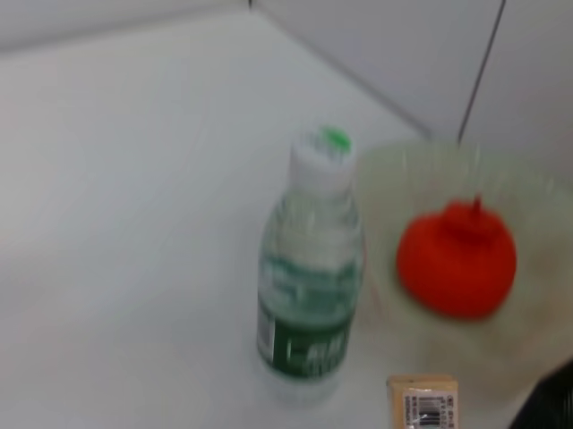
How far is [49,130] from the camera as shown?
1.805 ft

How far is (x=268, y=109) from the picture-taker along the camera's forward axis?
0.605 metres

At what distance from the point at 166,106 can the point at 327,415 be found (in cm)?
38.5

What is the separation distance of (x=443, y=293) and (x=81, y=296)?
26.4 cm

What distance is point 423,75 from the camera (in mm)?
560

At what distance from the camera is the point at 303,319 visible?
0.296 metres

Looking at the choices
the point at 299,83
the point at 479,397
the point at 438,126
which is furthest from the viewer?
the point at 299,83

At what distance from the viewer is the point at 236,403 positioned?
34.8 cm

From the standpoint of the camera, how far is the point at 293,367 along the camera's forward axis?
1.058 feet

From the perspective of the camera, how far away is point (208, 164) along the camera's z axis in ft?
1.728

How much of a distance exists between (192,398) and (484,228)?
229 mm

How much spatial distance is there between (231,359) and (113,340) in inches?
3.27

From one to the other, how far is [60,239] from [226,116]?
0.226 meters

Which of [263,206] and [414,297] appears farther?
[263,206]

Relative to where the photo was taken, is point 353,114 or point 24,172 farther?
point 353,114

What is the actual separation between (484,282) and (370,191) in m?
0.122

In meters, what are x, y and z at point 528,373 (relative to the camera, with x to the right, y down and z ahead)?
(0.163, 0.108, 0.377)

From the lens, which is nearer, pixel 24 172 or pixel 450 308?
pixel 450 308

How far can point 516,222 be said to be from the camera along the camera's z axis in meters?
0.454

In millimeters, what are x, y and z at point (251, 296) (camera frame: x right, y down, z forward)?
(-31, 61, 412)

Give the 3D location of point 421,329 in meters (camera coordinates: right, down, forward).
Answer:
(0.094, 0.083, 0.398)

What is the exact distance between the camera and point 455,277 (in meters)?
0.383

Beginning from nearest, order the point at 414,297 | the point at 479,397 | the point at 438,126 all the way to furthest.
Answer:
the point at 479,397, the point at 414,297, the point at 438,126
